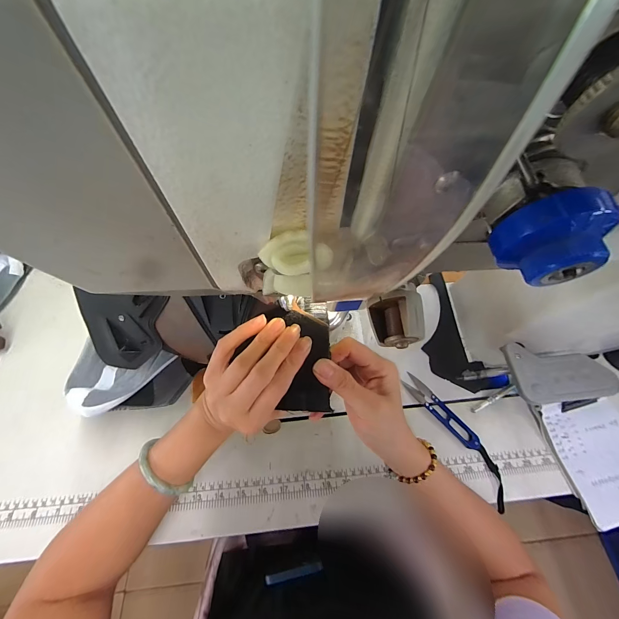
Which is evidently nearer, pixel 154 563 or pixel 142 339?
pixel 142 339

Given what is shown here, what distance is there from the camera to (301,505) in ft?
1.144

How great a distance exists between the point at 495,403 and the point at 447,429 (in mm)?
82

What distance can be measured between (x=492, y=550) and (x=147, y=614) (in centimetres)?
120.0

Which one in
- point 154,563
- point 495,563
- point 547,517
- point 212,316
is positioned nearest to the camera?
point 212,316

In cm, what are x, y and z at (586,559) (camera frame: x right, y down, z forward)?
(101.8, 91.8, 108.1)

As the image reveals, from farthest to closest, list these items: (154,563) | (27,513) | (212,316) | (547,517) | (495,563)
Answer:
(547,517) → (154,563) → (27,513) → (495,563) → (212,316)

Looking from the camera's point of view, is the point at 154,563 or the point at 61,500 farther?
the point at 154,563

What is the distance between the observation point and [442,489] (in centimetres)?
28.8

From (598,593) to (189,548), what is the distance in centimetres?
147.2

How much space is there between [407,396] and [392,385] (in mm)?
188

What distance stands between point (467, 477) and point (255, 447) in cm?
27.0

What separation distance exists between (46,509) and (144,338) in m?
0.257

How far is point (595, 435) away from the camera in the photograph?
0.388 metres

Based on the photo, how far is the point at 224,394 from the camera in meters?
0.228

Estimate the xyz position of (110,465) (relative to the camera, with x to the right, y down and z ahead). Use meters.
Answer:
(-0.245, 0.192, 0.362)

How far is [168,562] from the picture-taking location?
1019 mm

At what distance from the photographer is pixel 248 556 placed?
1.541 feet

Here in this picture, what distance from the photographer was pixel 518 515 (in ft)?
3.922

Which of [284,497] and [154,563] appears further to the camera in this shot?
[154,563]

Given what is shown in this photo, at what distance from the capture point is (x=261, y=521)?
0.341 metres

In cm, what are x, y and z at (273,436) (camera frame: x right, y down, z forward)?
(-4.7, 16.7, 38.7)

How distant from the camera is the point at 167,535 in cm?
33.1
